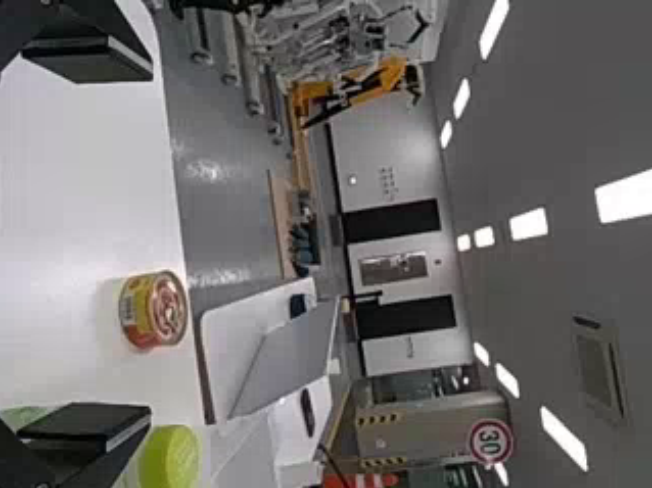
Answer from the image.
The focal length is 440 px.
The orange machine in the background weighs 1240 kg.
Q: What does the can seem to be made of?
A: It seems to be made of metal.
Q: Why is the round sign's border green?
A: The round sign's border is red, not green.
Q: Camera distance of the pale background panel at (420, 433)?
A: 741 cm
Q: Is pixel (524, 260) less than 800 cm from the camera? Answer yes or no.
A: Yes
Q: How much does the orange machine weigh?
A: The orange machine weighs 1240 kg.
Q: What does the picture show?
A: A sideways view of a large indoor workspace with a can on a white table, dark gripper fingers at the left edge, and robotic equipment in the background.
